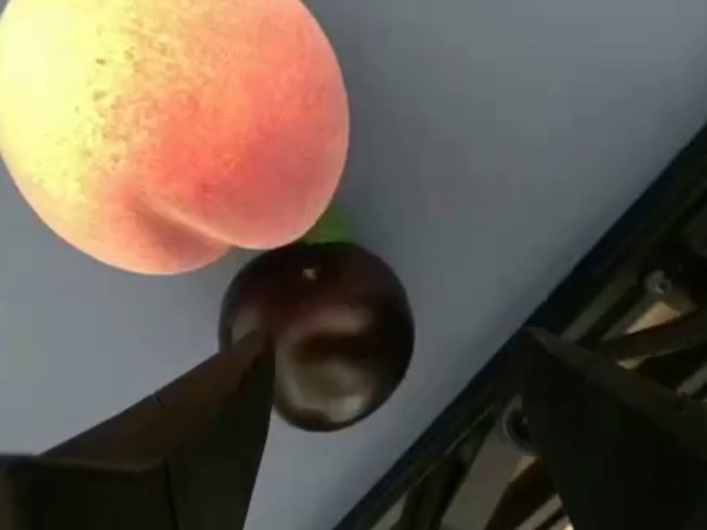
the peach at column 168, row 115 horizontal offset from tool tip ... 4 cm to the left
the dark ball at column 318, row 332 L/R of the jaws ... left
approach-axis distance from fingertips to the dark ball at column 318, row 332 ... 3 cm
